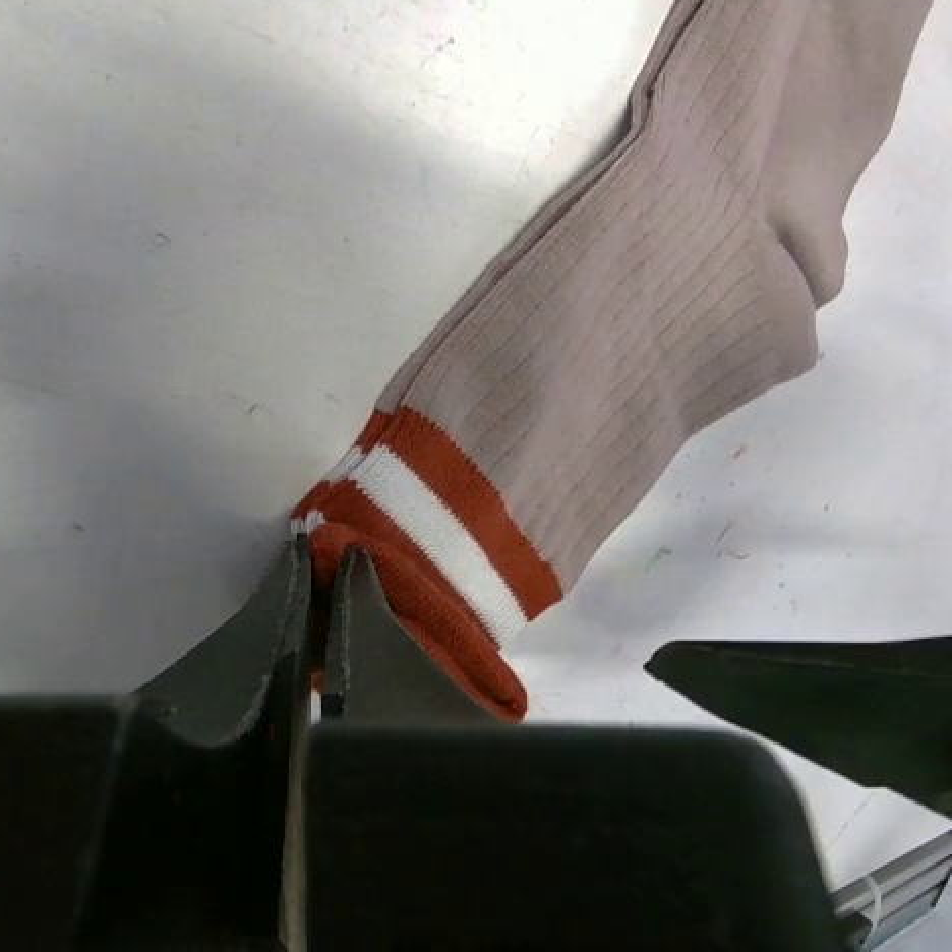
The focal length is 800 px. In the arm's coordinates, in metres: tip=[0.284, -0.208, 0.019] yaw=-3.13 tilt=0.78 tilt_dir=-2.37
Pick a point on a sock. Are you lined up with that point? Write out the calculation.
Sock: at (658, 295)
Spot straight below the gripper: (304, 543)
Error right in the picture ≈ 0.092 m
Error up in the picture ≈ 0.041 m
Picture right, in the arm's axes = (cos(yaw), sin(yaw)) = (cos(-3.13), sin(-3.13)) = (-1.000, -0.012)
Picture up, in the arm's axes = (-sin(yaw), cos(yaw)) = (0.012, -1.000)
Move = error right × picture right + error up × picture up = 0.092 × (-1.000, -0.012) + 0.041 × (0.012, -1.000) = (-0.092, -0.042) m
Target = tip + move = (0.284, -0.208) + (-0.092, -0.042) = (0.192, -0.250) m
Length of the move = √((-0.092)² + (-0.042)²) = 0.101 m
Lined up (within 0.02 m)? 0.101 ≥ 0.02, so no
